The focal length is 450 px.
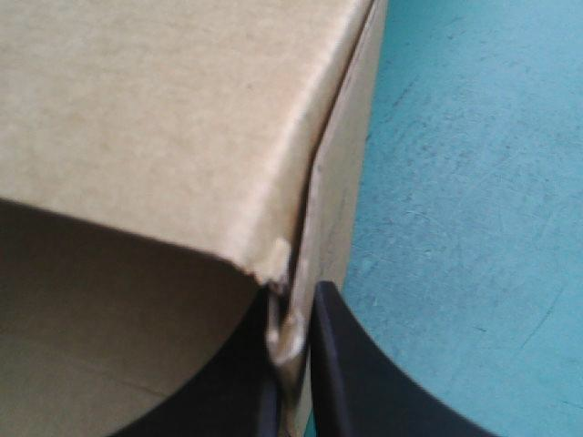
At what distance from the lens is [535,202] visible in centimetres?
27.2

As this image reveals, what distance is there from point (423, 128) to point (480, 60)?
76 mm

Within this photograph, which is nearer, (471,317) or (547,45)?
(471,317)

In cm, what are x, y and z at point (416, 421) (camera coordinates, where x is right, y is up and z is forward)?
(1.7, -3.1, 6.3)

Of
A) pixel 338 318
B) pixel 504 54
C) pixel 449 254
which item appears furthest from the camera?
pixel 504 54

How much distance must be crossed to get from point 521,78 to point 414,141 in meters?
0.094

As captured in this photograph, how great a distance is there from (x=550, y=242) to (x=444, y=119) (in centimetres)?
10.1

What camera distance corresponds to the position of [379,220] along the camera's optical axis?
10.74 inches

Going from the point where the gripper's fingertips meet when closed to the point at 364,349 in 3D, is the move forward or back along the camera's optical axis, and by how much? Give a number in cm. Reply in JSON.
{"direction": "back", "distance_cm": 3.6}

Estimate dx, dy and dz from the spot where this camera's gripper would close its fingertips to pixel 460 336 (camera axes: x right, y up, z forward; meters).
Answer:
(0.088, -0.041, 0.116)

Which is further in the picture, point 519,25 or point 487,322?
point 519,25

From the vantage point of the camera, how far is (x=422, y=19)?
0.351m

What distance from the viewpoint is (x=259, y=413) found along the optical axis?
6.5 centimetres

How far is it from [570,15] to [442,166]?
0.174m

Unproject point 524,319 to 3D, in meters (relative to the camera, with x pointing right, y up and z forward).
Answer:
(0.124, -0.065, 0.241)

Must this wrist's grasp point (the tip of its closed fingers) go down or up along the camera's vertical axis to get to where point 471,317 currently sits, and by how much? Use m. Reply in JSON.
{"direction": "down", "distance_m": 0.032}

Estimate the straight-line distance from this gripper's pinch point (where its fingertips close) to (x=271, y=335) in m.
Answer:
0.034

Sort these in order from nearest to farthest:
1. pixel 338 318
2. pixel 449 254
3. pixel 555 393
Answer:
1. pixel 338 318
2. pixel 555 393
3. pixel 449 254

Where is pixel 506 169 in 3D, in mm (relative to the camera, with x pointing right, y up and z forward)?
(135, 17, 284)

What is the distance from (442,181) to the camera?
283 mm

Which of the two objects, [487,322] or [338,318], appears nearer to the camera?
[338,318]

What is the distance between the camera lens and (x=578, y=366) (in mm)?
228

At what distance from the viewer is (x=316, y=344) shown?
91mm

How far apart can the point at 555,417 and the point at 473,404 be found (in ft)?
0.126

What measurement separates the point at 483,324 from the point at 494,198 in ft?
0.258

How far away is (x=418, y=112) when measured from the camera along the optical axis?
310 millimetres

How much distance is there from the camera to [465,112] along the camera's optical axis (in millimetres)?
307
